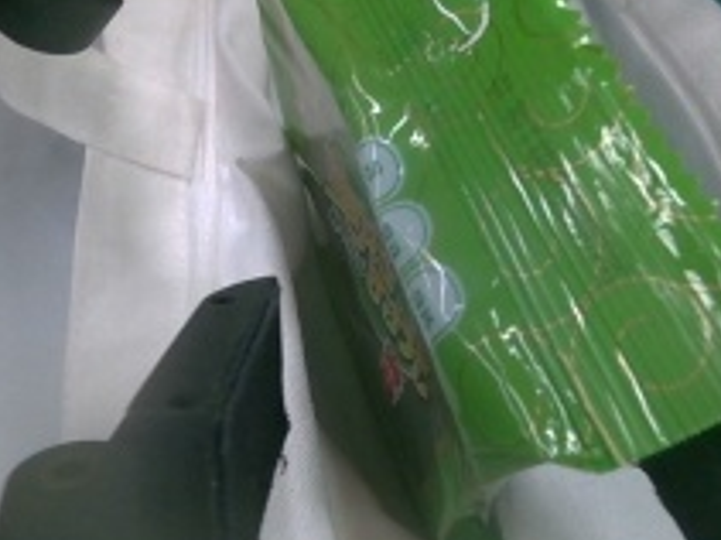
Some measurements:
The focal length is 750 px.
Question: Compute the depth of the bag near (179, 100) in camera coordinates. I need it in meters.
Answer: 0.202 m.

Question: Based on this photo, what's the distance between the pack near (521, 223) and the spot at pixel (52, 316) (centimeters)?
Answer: Roughly 20.4 cm in a straight line.

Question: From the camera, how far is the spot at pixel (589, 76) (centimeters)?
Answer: 7.6 cm.

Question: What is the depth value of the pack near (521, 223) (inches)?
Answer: Looks like 3.0 in.

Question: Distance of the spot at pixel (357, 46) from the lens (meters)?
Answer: That's 0.088 m.

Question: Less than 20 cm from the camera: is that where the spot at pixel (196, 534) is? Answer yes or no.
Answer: Yes.

